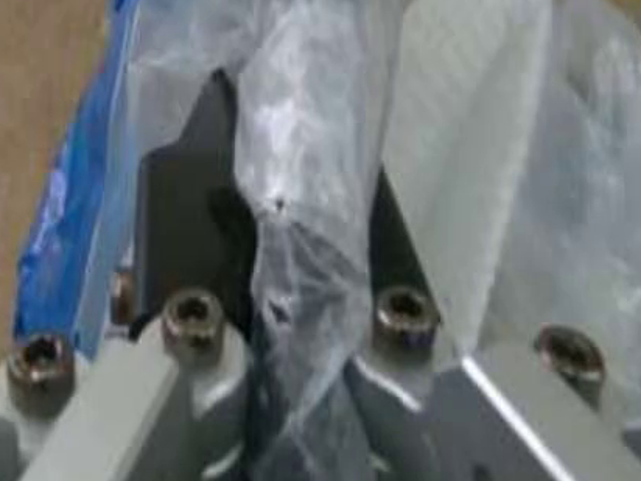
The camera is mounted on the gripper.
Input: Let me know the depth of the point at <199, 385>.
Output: Roughly 9.2 centimeters
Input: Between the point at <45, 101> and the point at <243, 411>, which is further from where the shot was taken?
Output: The point at <45, 101>
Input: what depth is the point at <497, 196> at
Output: Roughly 15.8 centimeters
